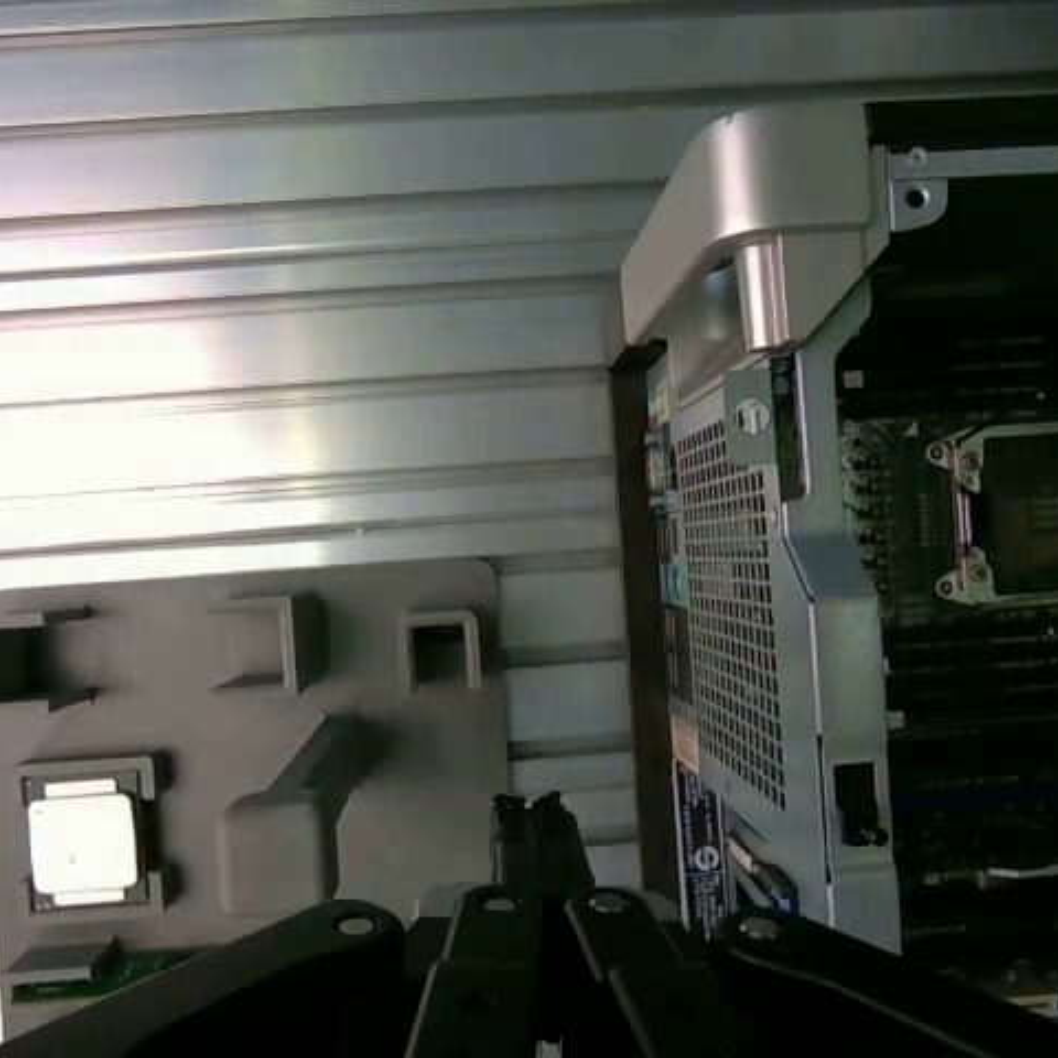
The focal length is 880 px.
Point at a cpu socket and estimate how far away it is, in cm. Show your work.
Pixel: (1054, 505)
Endpoints: (1044, 424), (1056, 602)
Apparent size = sqrt((1056 - 1044)^2 + (602 - 424)^2) = 178 px
True size ≈ 7.4 cm
Distance = focal length * true size / apparent size = 880 * 7.4 / 178 = 36.6 cm
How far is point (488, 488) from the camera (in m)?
0.375
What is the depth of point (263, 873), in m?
0.226
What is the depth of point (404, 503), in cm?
37.4
